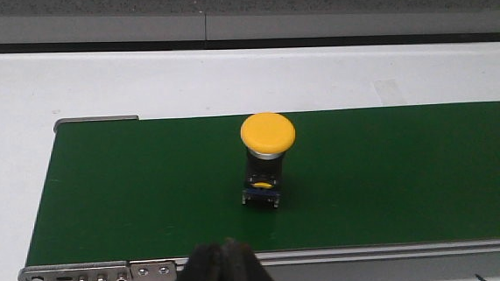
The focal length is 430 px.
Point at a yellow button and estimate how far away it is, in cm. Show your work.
Pixel: (267, 132)
Opposite edges: (241, 133), (294, 133)
Span in the image = 294 - 241 = 53 px
Real span ≈ 3.6 cm
Distance = focal length × real span / span in the image = 430 × 3.6 / 53 = 29.2 cm
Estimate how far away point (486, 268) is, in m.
0.389
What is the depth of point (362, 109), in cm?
41.9
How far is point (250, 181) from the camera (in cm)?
32.3
